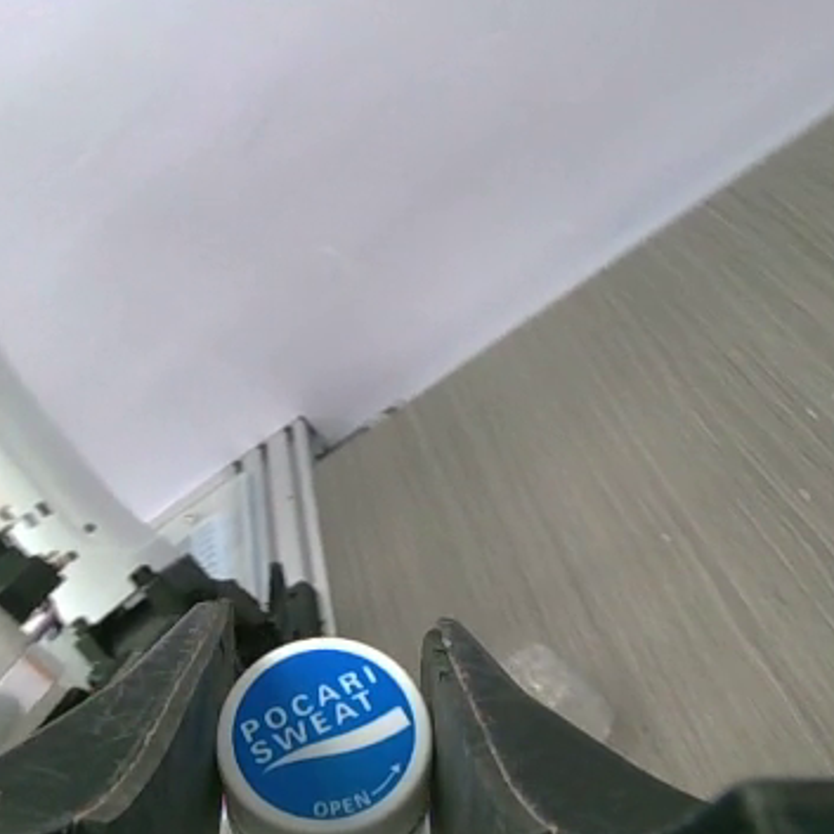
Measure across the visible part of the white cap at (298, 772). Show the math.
Actual size ≈ 2.6 cm
Edge pixels: (220, 772), (426, 772)
Size in pixels = 426 − 220 = 206 px
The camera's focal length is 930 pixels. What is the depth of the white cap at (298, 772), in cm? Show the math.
Distance from the camera = focal length × actual size ÷ size in pixels = 930 × 2.6 ÷ 206 = 11.7 cm
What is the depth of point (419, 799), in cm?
11.7
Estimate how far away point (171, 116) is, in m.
0.666
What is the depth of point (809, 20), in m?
0.656
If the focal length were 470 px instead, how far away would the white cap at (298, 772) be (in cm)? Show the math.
Distance from the camera = focal length × actual size ÷ size in pixels = 470 × 2.6 ÷ 206 = 5.9 cm
